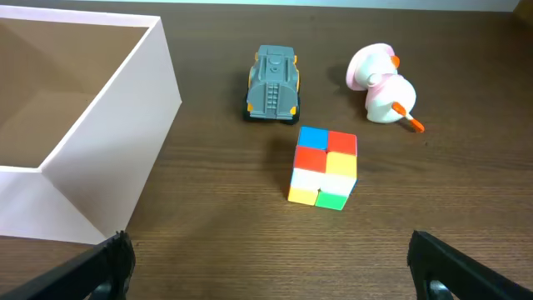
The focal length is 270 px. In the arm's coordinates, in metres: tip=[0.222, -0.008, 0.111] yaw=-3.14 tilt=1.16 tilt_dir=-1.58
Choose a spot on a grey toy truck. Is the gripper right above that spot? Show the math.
Grey toy truck: pixel (273, 82)
Where the gripper would land: below the picture
Gap right in the picture ≈ 0.010 m
Gap up in the picture ≈ 0.185 m
Picture right, in the arm's axes = (cos(yaw), sin(yaw)) = (cos(-3.14), sin(-3.14)) = (-1.000, -0.002)
Picture up, in the arm's axes = (-sin(yaw), cos(yaw)) = (0.002, -1.000)
Move = gap right * picture right + gap up * picture up = 0.010 * (-1.000, -0.002) + 0.185 * (0.002, -1.000) = (-0.010, -0.185) m
Goal = tip + move = (0.222, -0.008) + (-0.010, -0.185) = (0.212, -0.193) m
Length of the move = sqrt((-0.010)^2 + (-0.185)^2) = 0.185 m
Lined up (within 0.02 m)? 0.185 >= 0.02, so no
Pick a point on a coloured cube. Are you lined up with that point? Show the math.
Coloured cube: pixel (324, 167)
Where the gripper would land: below the picture
Gap right in the picture ≈ 0.049 m
Gap up in the picture ≈ 0.092 m
Picture right, in the arm's axes = (cos(yaw), sin(yaw)) = (cos(-3.14), sin(-3.14)) = (-1.000, -0.002)
Picture up, in the arm's axes = (-sin(yaw), cos(yaw)) = (0.002, -1.000)
Move = gap right * picture right + gap up * picture up = 0.049 * (-1.000, -0.002) + 0.092 * (0.002, -1.000) = (-0.049, -0.092) m
Goal = tip + move = (0.222, -0.008) + (-0.049, -0.092) = (0.173, -0.100) m
Length of the move = sqrt((-0.049)^2 + (-0.092)^2) = 0.104 m
Lined up (within 0.02 m)? 0.104 >= 0.02, so no
